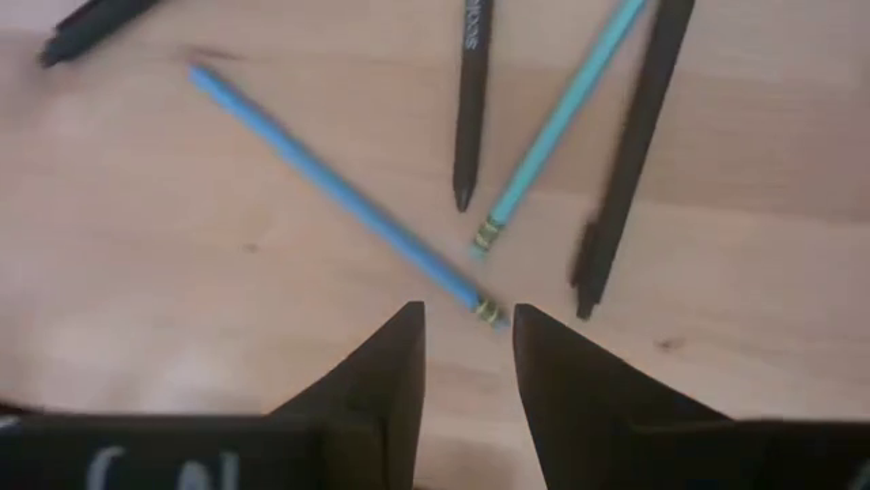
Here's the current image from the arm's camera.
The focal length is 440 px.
Along the direction of approach, how far does the teal pencil @ 564,124 lie ahead of the tips? Give it in millimeters. No need to be exact.
Answer:
roughly 79mm
How far off is the light blue pencil @ 347,198 from the hand's fingertips? Give it in millimeters. No need to be exact.
Answer:
roughly 108mm
Looking through the gripper camera, what's the vertical distance between the gripper's aim line and the teal pencil @ 564,124? Give it in millimeters. No need to be exact.
Answer:
up: 38mm
